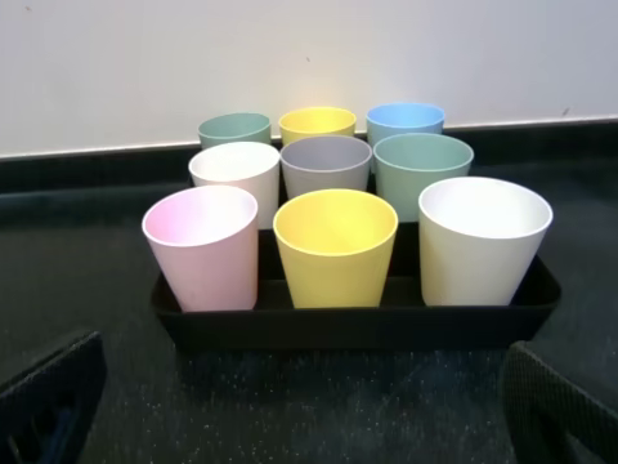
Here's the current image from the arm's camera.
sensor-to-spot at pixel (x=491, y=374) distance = 0.268 meters
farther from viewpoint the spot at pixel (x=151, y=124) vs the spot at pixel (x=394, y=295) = the spot at pixel (x=151, y=124)
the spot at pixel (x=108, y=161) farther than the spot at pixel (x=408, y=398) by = 0.210 meters
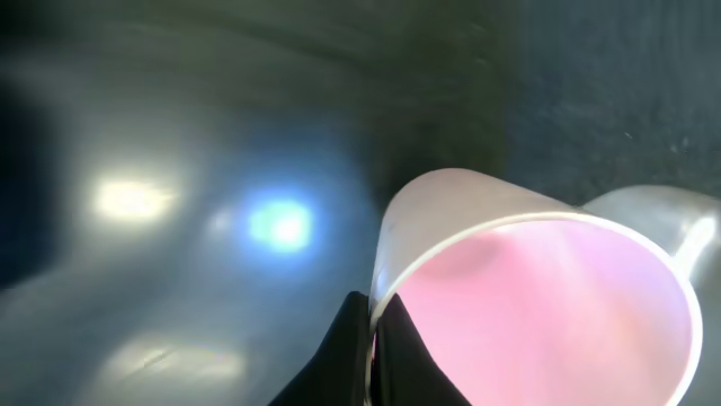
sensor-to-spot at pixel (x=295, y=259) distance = 0.185 meters
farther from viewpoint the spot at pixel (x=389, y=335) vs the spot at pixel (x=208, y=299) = the spot at pixel (x=208, y=299)
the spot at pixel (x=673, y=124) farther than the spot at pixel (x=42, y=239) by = 0.046 meters
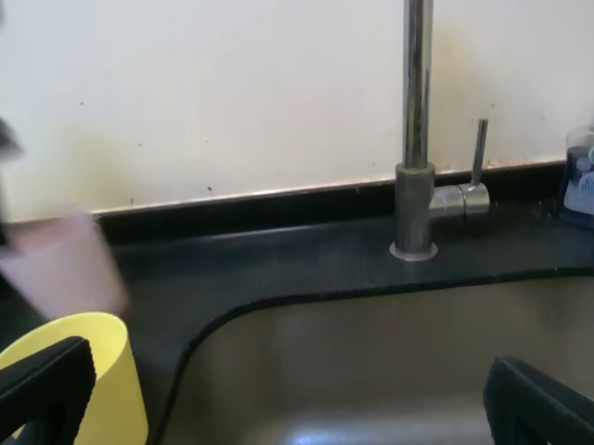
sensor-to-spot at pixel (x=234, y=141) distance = 0.465 meters
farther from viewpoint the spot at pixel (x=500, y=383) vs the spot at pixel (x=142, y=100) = the spot at pixel (x=142, y=100)
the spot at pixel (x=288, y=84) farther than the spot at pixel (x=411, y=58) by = 0.096 meters
